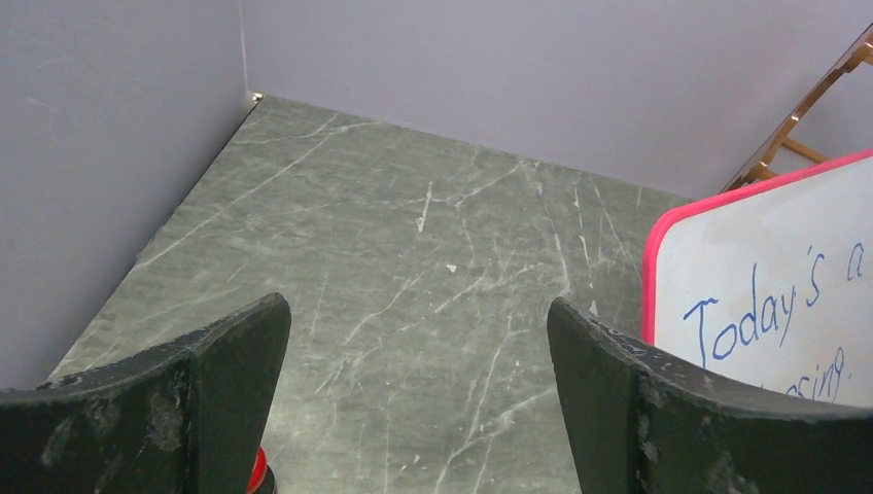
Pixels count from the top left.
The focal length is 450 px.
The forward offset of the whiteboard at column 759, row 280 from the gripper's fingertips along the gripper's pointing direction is 9 centimetres.
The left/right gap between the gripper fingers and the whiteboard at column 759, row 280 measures 22 centimetres right.
